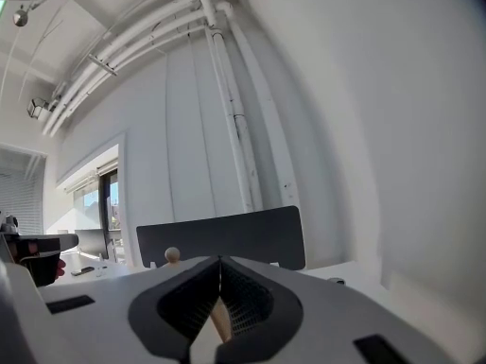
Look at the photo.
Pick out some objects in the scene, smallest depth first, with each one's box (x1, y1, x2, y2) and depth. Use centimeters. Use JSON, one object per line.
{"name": "round wooden knob", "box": [165, 247, 181, 265], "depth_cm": 20.9}
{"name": "black desk divider panel", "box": [136, 206, 305, 270], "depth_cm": 47.8}
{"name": "white pipe", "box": [216, 2, 301, 210], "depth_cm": 68.8}
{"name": "white pipe", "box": [205, 28, 253, 213], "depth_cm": 74.4}

